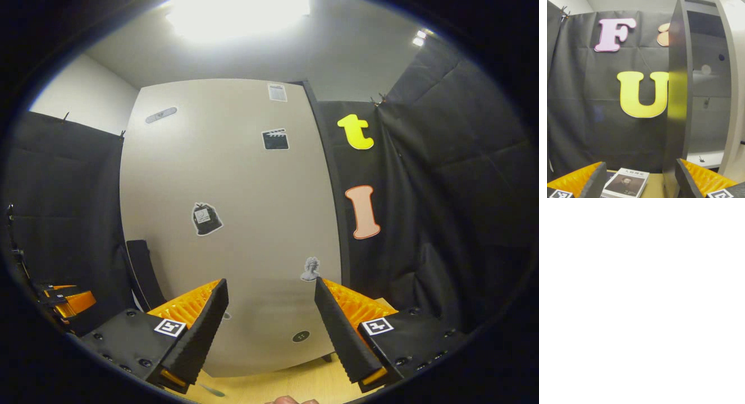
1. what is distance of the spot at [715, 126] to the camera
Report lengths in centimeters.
Around 60.3 cm.
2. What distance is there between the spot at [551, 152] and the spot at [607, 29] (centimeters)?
Around 90.0 cm.
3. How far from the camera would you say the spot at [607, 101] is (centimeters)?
Around 67.3 cm.
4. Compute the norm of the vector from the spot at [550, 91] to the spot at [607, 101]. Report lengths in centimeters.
Around 36.9 cm.
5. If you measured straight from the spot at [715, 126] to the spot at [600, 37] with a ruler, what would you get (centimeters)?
Around 79.0 cm.
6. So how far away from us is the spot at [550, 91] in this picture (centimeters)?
Around 67.9 cm.
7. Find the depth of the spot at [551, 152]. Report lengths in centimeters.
Around 67.2 cm.
